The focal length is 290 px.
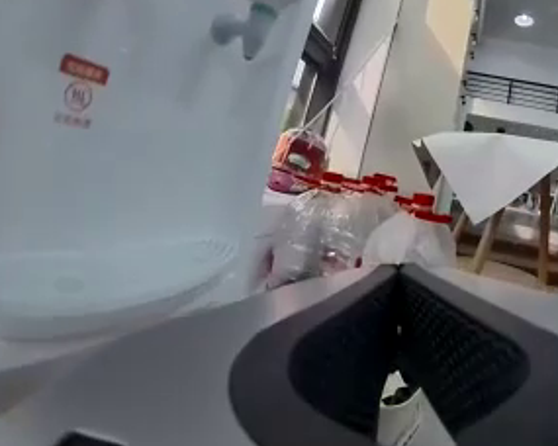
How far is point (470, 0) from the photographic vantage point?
98.4cm

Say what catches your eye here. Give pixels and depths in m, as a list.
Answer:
- small red-capped bottles (337, 200): 0.880 m

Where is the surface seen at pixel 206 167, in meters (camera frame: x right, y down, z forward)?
(-0.069, -0.050, 0.293)

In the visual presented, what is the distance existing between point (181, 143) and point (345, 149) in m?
1.30

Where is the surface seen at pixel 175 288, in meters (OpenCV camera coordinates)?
(-0.074, 0.048, 0.232)

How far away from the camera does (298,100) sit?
155.9 centimetres

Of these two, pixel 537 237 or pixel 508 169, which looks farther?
pixel 537 237

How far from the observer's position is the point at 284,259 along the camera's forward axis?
3.029 ft

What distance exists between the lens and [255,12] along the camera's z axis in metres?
0.22

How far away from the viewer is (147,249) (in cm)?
26.6

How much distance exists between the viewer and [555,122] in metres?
2.95

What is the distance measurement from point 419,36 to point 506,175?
105.2 cm

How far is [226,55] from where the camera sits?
0.26m

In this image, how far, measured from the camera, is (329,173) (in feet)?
2.75

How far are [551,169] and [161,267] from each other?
701 mm

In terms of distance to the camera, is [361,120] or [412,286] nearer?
[412,286]

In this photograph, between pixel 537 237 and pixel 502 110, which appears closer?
pixel 537 237

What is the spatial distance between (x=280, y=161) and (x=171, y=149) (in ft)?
3.10
